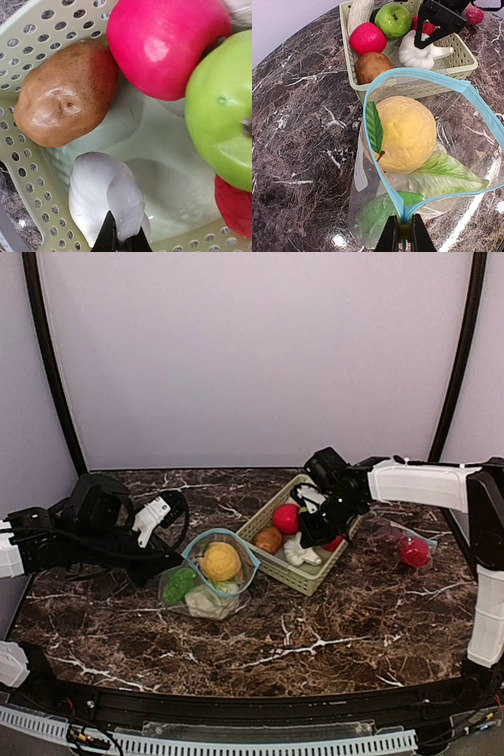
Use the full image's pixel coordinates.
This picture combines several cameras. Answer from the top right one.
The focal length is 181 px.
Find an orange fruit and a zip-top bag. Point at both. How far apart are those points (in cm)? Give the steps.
Orange fruit: at (408, 134), depth ≈ 14.6 cm
Zip-top bag: at (418, 72), depth ≈ 16.0 cm
Gap in the image plane ≈ 5.7 cm
Depth gap = 16.0 - 14.6 = 1.4 cm
Distance = √(gap in the image plane² + depth gap²) = √(5.7² + 1.4²) = 5.9 cm
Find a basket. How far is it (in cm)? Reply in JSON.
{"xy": [462, 55], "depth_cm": 29.9}
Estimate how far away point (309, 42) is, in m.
0.404
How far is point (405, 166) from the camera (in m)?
0.155
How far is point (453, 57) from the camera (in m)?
0.329
